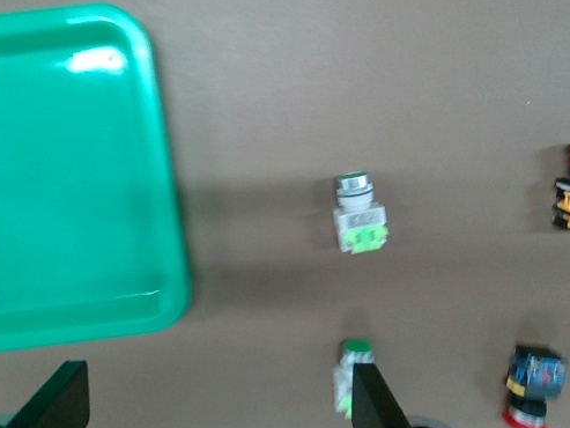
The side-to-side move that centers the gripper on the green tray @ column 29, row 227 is 0.182 metres left.
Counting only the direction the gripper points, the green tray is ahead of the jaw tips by 0.227 metres.
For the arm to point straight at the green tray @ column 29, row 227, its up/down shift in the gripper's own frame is 0.021 metres up.
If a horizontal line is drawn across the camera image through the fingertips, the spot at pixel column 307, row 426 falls below it.
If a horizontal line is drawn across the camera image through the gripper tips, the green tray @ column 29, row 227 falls above it.
